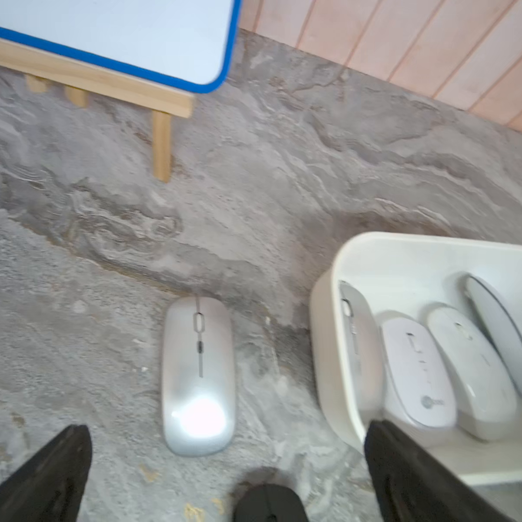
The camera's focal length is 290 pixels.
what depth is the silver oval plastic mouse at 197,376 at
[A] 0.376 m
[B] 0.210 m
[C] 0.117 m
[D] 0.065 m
[B] 0.210 m
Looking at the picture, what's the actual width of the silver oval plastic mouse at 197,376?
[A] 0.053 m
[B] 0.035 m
[A] 0.053 m
